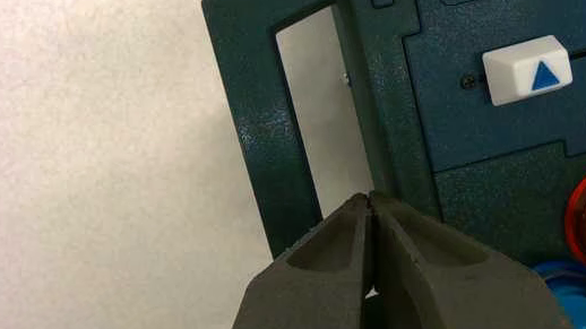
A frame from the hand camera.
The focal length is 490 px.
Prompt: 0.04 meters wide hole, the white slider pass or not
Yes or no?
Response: Yes

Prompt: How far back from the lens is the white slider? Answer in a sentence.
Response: From where the picture was taken, the white slider is about 0.116 meters away.

